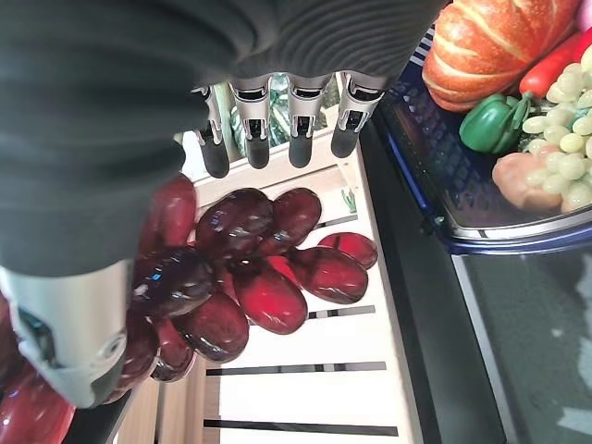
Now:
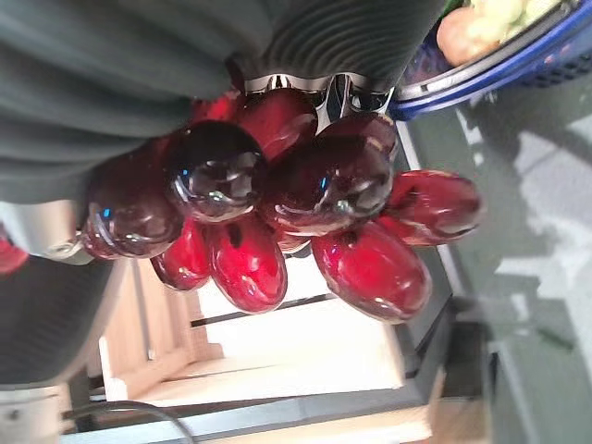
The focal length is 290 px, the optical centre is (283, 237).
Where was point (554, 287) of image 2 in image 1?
out of view
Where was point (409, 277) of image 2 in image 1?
moved
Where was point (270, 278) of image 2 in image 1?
moved
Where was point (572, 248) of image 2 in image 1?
out of view
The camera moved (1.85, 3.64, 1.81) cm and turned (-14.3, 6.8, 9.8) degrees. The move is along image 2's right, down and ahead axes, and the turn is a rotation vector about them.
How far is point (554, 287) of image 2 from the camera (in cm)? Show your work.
In image 1: out of view, so can't triangulate
Depth ≈ 53.3 cm
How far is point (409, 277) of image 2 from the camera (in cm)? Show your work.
In image 1: it moved, so can't triangulate
Depth ≈ 8.3 cm
